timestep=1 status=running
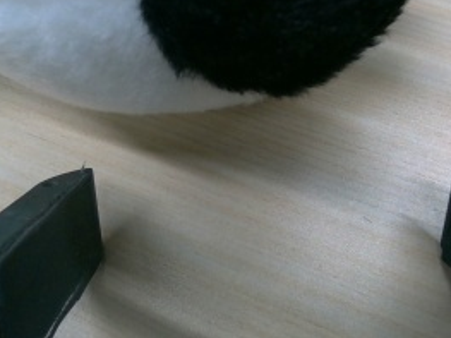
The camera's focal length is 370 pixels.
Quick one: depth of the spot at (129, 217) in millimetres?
128 mm
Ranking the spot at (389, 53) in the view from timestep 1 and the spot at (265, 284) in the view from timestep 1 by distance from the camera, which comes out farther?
the spot at (389, 53) in the view from timestep 1
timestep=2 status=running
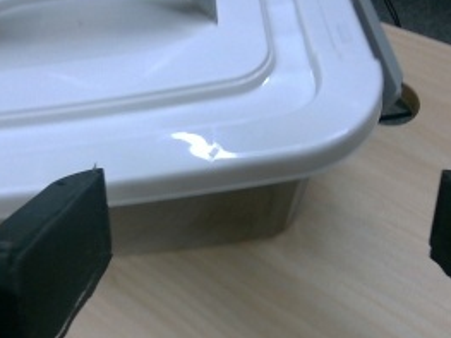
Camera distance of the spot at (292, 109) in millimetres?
140 mm
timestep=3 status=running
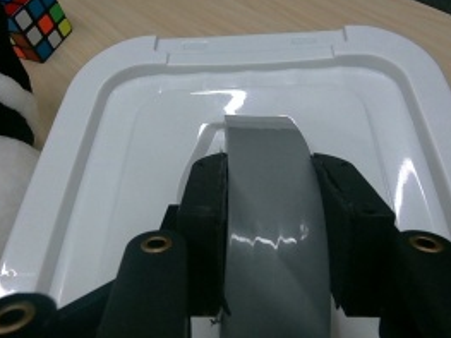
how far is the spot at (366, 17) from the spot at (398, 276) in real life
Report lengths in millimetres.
374 mm
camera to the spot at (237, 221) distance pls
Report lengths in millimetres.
87 mm
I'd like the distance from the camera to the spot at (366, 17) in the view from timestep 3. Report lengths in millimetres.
377 mm
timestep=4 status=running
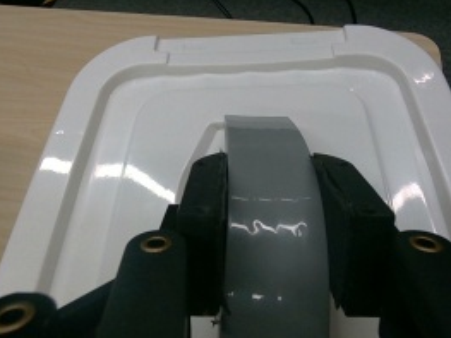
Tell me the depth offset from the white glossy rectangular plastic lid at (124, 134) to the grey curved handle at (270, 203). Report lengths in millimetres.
-116 mm
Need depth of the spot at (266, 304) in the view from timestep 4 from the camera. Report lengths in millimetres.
80 mm
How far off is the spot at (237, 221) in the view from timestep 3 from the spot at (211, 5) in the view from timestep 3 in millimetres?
379 mm
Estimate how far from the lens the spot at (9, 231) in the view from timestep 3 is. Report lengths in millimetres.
207 mm
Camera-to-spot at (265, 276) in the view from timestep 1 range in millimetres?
118 mm
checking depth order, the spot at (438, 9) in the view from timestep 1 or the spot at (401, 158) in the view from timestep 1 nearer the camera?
the spot at (401, 158) in the view from timestep 1
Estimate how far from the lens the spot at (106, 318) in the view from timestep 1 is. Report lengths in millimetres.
117 mm
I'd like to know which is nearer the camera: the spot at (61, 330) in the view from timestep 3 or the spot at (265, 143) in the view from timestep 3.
the spot at (61, 330) in the view from timestep 3
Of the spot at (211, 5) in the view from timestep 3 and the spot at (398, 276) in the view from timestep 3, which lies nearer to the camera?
the spot at (398, 276) in the view from timestep 3
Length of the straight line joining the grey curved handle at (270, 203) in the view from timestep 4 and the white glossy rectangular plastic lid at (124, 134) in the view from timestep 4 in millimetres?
136 mm
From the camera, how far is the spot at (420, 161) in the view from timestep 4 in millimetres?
178 mm
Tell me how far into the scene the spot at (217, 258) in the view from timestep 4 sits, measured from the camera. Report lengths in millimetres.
76 mm
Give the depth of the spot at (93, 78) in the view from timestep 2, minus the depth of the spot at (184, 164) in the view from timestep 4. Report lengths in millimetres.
-27 mm
